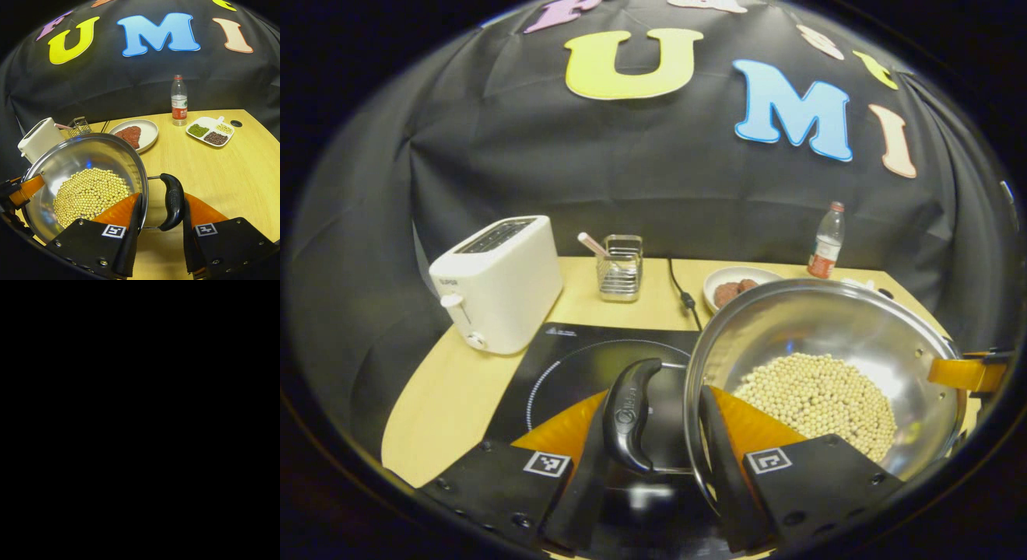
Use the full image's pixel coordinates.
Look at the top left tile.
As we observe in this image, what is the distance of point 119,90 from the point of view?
0.524 meters

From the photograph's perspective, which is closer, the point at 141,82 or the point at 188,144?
the point at 188,144

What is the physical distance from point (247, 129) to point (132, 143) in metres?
0.461

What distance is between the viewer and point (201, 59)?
37.9cm

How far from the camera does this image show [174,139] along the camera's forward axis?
415 mm

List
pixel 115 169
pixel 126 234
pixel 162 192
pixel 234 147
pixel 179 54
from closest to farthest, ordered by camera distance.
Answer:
1. pixel 126 234
2. pixel 115 169
3. pixel 162 192
4. pixel 234 147
5. pixel 179 54

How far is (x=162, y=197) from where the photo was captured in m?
0.258

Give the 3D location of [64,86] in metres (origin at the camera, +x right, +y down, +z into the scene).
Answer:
(-0.403, -0.309, 0.505)

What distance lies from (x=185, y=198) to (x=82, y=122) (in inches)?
20.94

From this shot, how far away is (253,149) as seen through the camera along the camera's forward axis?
28.3 centimetres

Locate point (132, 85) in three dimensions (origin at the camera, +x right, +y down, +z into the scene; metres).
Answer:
(-0.039, -0.272, 0.506)

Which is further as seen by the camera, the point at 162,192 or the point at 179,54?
the point at 179,54

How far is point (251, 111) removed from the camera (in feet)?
1.536

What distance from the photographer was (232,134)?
363 millimetres

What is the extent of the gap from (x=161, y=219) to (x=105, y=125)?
0.519 m

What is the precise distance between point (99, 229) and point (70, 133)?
0.523m

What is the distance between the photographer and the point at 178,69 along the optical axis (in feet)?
1.415
